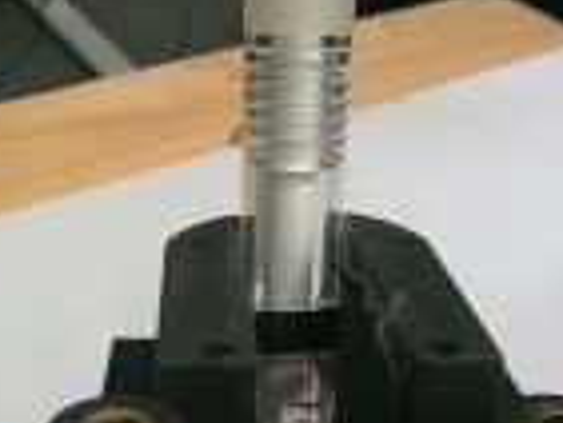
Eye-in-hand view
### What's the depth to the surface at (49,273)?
Close to 27 centimeters.

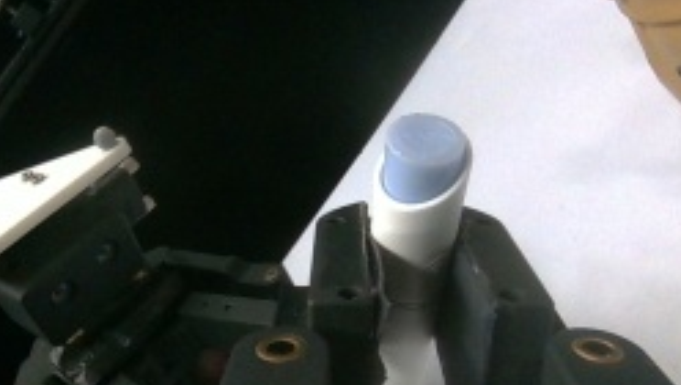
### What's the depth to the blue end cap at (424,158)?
Close to 8 centimeters.

